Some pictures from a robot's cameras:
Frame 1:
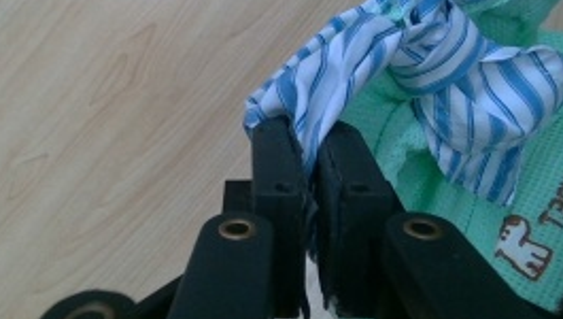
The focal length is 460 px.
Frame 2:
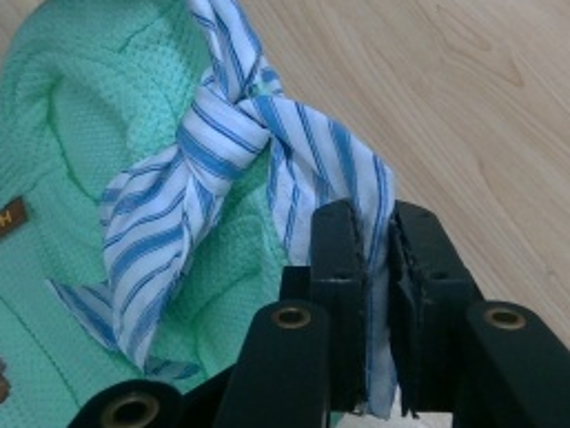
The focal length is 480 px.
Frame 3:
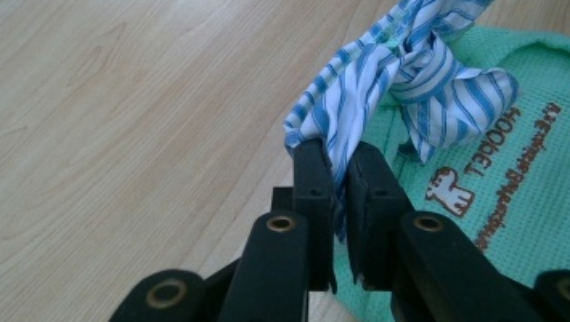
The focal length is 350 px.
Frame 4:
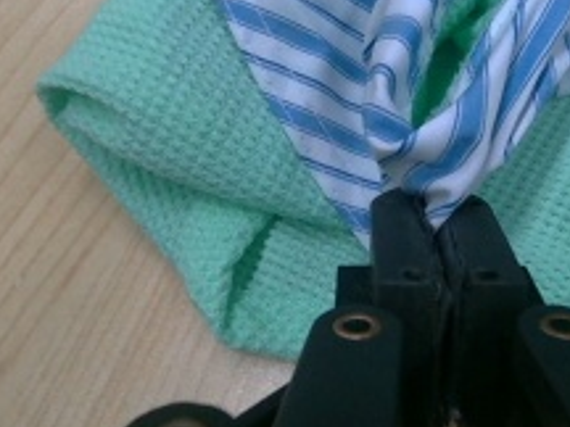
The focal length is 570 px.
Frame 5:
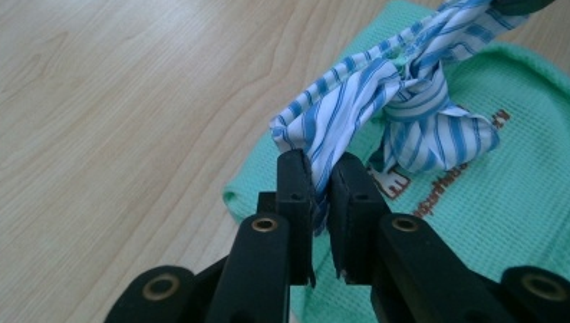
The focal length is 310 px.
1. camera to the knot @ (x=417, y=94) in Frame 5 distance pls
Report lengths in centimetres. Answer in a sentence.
By my estimate, the knot @ (x=417, y=94) in Frame 5 is 9.9 centimetres from the camera.
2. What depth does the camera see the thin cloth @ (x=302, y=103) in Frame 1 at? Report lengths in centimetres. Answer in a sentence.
The image puts the thin cloth @ (x=302, y=103) in Frame 1 at a depth of 9.4 centimetres.
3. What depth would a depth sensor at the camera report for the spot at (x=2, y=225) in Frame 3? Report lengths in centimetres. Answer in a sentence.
By my estimate, the spot at (x=2, y=225) in Frame 3 is 21.5 centimetres from the camera.
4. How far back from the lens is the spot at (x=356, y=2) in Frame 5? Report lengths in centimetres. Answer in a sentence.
The distance between the lens and the spot at (x=356, y=2) in Frame 5 is 21.6 centimetres.
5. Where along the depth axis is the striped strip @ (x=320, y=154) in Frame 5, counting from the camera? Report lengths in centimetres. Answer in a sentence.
The image puts the striped strip @ (x=320, y=154) in Frame 5 at a depth of 9.2 centimetres.
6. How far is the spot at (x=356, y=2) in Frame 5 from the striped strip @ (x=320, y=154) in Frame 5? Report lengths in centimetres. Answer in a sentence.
The estimated distance from the striped strip @ (x=320, y=154) in Frame 5 to the spot at (x=356, y=2) in Frame 5 is 17.0 centimetres.
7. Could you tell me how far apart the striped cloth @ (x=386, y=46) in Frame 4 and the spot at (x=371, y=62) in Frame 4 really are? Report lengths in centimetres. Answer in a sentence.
The striped cloth @ (x=386, y=46) in Frame 4 and the spot at (x=371, y=62) in Frame 4 sit about 0.4 centimetres from each other.
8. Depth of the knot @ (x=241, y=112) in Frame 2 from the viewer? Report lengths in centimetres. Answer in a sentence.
Relative to the camera, the knot @ (x=241, y=112) in Frame 2 sits at a depth of 9.6 centimetres.
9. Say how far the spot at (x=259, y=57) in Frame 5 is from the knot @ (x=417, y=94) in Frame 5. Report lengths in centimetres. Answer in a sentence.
The knot @ (x=417, y=94) in Frame 5 lies at a distance from the spot at (x=259, y=57) in Frame 5 of about 13.0 centimetres.
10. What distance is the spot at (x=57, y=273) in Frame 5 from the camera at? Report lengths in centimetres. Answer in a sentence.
The camera is separated from the spot at (x=57, y=273) in Frame 5 by 15.9 centimetres.
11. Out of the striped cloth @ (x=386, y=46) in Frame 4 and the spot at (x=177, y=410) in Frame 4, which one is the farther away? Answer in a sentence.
Comparing the spot at (x=177, y=410) in Frame 4 and the striped cloth @ (x=386, y=46) in Frame 4, the more distant object is the striped cloth @ (x=386, y=46) in Frame 4.
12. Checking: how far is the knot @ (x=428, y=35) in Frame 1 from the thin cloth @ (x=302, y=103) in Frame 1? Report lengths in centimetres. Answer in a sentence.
In the real scene, the knot @ (x=428, y=35) in Frame 1 and the thin cloth @ (x=302, y=103) in Frame 1 are separated by 3.2 centimetres, point to point.
